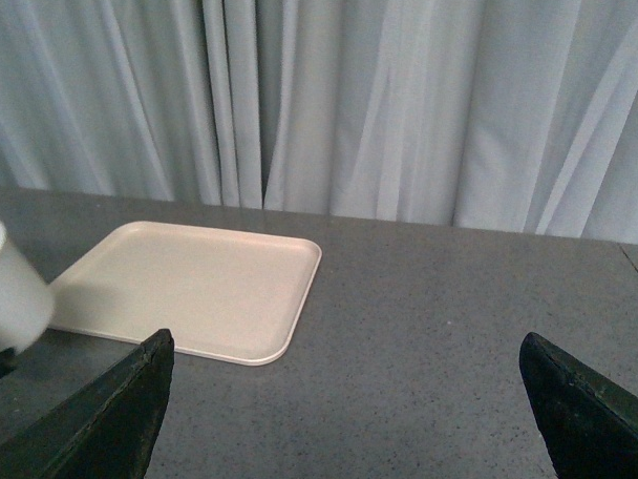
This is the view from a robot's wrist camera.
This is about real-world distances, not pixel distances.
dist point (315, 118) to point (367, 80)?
10.1 cm
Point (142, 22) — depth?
58.5 cm
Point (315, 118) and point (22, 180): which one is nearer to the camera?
point (315, 118)
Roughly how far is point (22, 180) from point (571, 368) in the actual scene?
91.8 cm
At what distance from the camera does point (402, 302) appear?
48.2 cm
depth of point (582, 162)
52.6 cm
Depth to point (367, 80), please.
53.0 cm
